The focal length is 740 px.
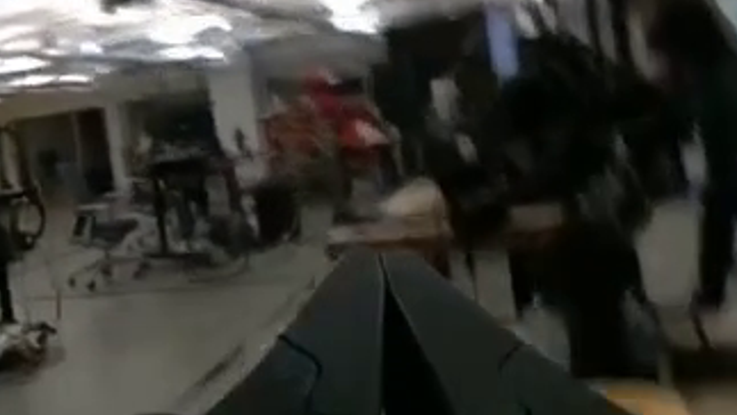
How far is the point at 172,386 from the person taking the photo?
11.359 ft

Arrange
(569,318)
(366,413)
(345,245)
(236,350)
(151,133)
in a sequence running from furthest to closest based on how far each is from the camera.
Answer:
1. (151,133)
2. (236,350)
3. (345,245)
4. (569,318)
5. (366,413)

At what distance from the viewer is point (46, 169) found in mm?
5208

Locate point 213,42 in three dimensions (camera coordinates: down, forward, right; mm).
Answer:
(-1213, 5298, -1142)

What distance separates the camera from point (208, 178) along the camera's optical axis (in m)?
5.397

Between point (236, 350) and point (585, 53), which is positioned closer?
point (585, 53)

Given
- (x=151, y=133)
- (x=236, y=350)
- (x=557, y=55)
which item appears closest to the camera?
(x=557, y=55)

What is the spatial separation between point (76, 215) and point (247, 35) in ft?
5.975

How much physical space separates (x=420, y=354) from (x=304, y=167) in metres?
5.390

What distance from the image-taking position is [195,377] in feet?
11.579

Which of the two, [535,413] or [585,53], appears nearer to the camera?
[535,413]

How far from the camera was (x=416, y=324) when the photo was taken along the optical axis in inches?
3.29

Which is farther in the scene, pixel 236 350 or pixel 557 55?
pixel 236 350

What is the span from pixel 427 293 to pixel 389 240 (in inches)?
67.09

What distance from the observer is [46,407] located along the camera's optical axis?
3.403 metres

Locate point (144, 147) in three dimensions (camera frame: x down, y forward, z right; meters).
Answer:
(-0.443, 5.309, -1.643)

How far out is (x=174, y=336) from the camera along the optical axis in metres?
4.211

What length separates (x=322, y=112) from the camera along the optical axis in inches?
212.81

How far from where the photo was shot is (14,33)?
497.1cm

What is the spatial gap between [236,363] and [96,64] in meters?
2.695

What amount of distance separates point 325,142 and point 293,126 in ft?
0.862

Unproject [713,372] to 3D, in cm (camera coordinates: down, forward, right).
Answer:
(15.5, 72.7, 32.3)

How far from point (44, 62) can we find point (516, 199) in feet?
16.974
